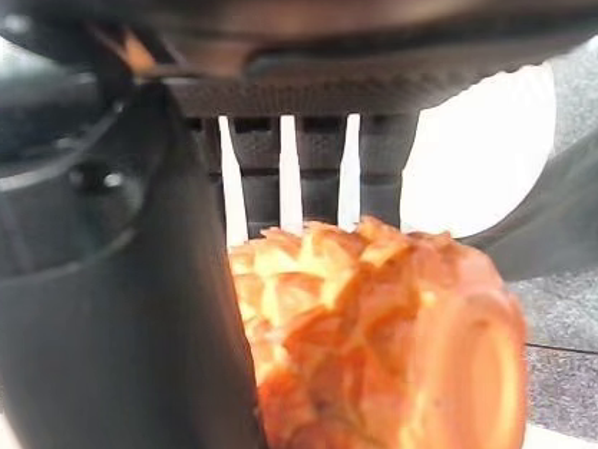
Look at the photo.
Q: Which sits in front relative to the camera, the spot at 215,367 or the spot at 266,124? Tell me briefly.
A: Closer: the spot at 215,367
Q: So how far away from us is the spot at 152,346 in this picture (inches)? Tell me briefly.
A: 2.3in.
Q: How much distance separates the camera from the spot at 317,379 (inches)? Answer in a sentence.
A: The spot at 317,379 sits about 3.8in away.
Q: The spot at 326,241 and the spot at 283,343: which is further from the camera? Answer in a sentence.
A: My answer is the spot at 326,241.
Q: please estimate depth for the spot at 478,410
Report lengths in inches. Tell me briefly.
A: Estimated at 4.0in.
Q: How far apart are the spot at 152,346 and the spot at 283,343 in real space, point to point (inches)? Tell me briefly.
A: Somewhere around 1.8in.
